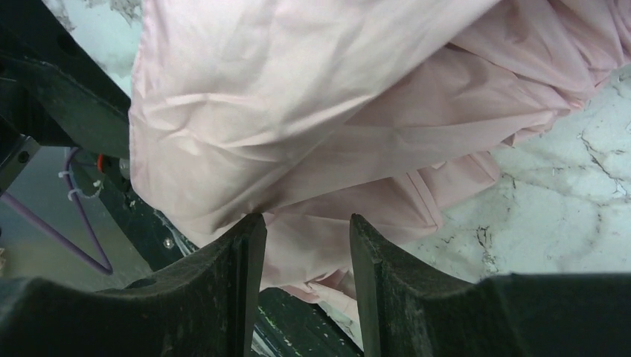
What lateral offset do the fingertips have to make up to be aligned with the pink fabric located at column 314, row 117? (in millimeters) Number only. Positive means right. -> 4
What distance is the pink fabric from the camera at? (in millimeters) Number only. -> 99
